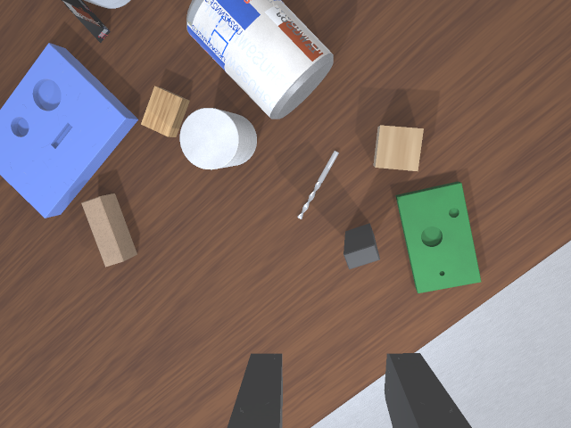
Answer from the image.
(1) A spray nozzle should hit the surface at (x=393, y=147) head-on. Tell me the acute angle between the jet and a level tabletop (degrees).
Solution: 90 degrees
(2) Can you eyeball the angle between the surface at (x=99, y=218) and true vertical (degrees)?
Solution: 90 degrees
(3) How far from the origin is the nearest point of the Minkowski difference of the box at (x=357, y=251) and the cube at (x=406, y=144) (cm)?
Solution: 5.5 centimeters
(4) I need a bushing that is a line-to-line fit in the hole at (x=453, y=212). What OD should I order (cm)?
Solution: 0.9 centimeters
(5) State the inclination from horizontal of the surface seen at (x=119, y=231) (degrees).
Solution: 90 degrees
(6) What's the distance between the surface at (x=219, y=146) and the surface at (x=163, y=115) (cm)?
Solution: 9.1 centimeters
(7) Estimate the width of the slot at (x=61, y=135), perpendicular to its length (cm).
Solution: 0.7 centimeters
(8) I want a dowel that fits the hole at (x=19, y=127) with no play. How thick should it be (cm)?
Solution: 2.0 centimeters
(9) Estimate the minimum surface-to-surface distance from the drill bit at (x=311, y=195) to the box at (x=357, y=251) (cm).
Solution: 4.2 centimeters
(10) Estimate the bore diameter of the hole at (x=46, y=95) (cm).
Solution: 3.0 centimeters
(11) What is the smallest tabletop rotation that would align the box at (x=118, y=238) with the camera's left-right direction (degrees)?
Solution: 72 degrees
